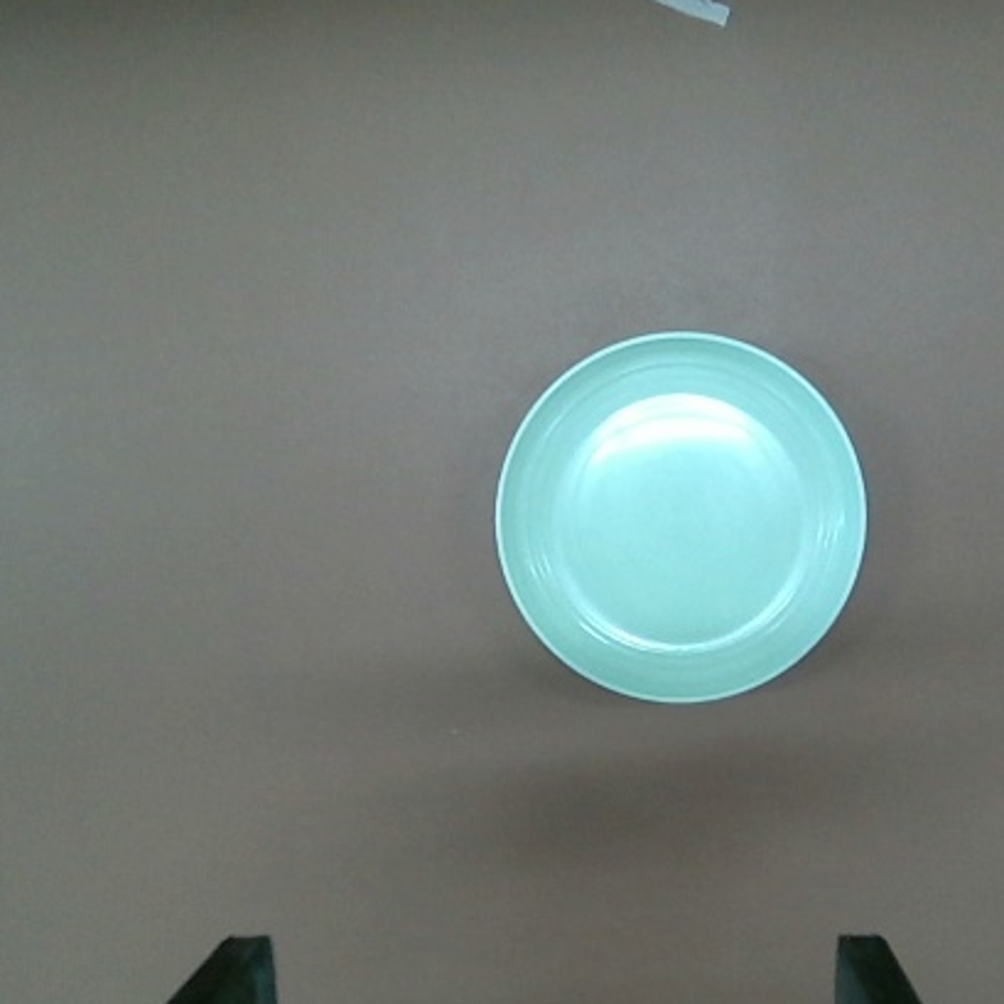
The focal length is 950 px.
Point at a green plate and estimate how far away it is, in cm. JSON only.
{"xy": [678, 494], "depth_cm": 52.2}
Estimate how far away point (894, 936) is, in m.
0.559
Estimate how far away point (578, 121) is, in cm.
50.3
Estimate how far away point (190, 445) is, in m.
0.533
